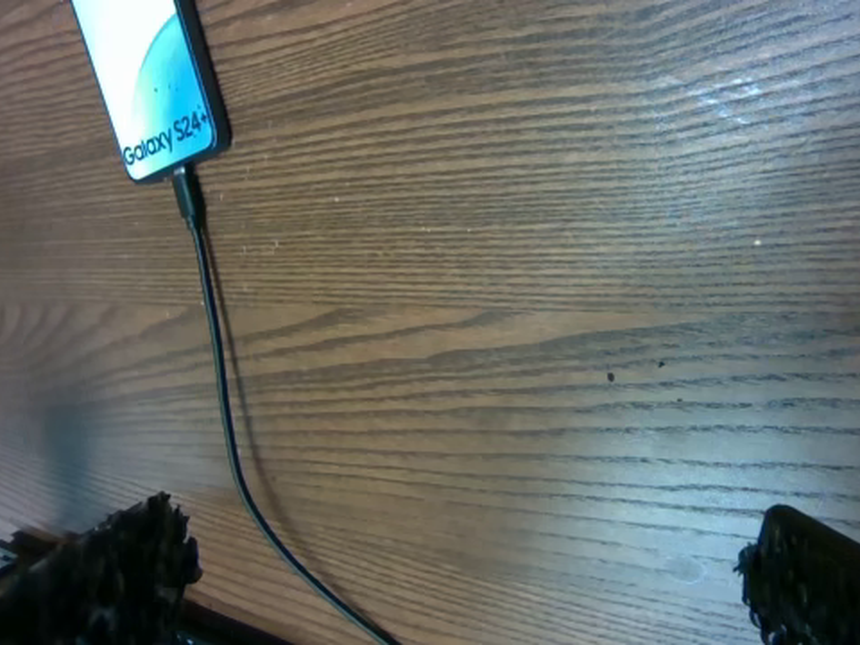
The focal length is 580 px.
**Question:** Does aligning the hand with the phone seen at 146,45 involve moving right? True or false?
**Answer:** false

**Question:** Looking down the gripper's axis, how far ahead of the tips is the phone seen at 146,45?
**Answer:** 21.2 cm

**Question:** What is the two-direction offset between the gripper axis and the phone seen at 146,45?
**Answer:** 14.9 cm left / 7.6 cm up

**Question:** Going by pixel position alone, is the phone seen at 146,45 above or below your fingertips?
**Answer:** above

